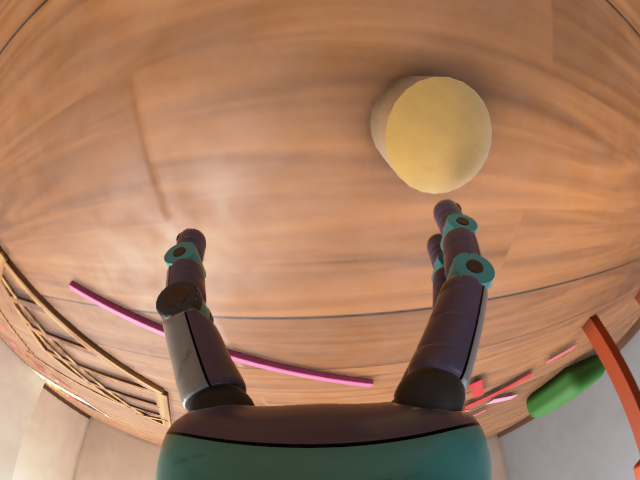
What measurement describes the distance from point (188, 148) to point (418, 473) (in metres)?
0.204

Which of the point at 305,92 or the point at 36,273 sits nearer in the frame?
the point at 305,92

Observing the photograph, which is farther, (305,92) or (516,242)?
(516,242)

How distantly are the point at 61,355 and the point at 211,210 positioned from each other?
0.864 meters

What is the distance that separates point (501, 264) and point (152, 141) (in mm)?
354

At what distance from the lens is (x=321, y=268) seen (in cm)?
22.8

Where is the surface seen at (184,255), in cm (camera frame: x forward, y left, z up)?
(9.6, 5.7, -0.6)

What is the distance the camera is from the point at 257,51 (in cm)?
12.6

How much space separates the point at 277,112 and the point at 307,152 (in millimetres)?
35

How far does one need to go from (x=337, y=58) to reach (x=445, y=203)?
110mm

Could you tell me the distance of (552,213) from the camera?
0.194 m

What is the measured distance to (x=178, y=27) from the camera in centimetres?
10.9

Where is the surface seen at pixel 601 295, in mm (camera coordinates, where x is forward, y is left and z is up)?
(309, -634, -125)

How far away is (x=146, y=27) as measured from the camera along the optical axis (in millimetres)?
104

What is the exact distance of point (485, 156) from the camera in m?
0.125

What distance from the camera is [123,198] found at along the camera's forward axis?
181mm

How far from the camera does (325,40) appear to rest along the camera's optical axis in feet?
0.406

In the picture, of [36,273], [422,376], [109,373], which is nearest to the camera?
[422,376]

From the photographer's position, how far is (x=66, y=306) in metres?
0.287

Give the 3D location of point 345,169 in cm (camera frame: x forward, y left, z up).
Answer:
(17.5, -1.8, 5.0)

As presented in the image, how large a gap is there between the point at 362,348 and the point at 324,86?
29.8 cm

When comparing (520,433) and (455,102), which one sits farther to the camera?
(520,433)

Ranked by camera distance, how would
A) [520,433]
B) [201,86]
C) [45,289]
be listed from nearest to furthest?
[201,86], [45,289], [520,433]
